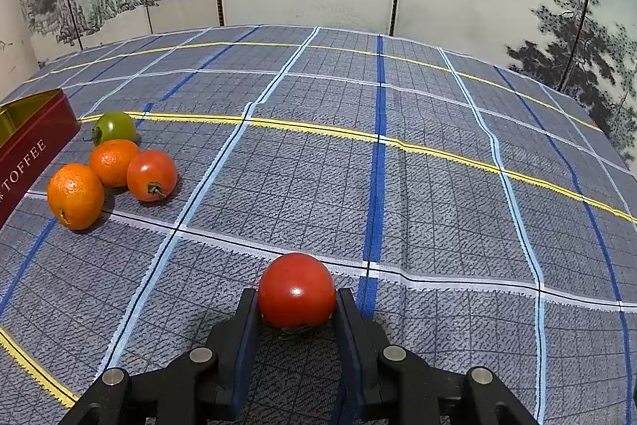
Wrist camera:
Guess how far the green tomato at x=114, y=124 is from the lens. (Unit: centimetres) roughly 18.1 cm
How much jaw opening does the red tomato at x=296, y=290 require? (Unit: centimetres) roughly 2.9 cm
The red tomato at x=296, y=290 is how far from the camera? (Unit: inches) roughly 4.1 in
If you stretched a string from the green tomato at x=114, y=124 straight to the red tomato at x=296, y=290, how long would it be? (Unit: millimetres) roughly 183 mm
